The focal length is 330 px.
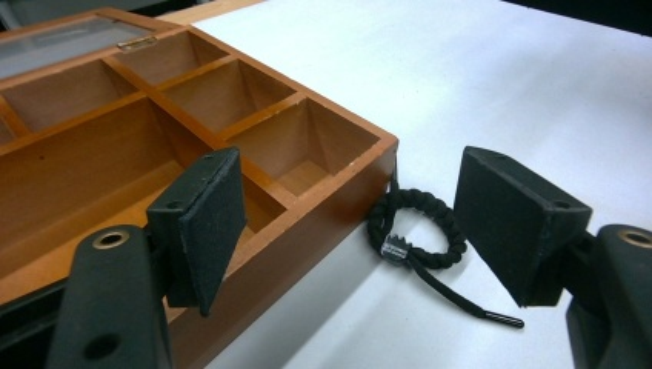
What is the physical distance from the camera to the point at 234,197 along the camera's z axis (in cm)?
9.1

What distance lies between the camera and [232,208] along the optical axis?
0.090 metres

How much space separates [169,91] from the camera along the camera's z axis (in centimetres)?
19.8

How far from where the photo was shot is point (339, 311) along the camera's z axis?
15.6 centimetres

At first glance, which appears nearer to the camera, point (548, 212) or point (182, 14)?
point (548, 212)

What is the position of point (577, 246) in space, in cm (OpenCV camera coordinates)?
(5.4, 1.3, 7.0)

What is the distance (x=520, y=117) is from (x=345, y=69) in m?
0.154

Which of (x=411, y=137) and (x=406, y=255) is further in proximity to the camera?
(x=411, y=137)

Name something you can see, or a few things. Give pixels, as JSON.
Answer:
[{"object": "small clear tag", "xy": [395, 251]}, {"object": "black braided cord", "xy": [419, 223]}]

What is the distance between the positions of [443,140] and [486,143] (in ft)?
0.100

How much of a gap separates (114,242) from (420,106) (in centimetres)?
24.8

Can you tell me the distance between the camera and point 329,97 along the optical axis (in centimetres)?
28.0

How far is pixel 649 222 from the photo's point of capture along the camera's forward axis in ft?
0.629

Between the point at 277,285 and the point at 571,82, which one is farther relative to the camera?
the point at 571,82

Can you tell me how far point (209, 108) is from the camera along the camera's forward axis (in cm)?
22.2

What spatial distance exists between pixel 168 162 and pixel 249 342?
0.437 feet

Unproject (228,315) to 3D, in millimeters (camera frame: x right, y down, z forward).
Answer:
(-38, 51, 130)

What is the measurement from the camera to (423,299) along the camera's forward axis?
160mm
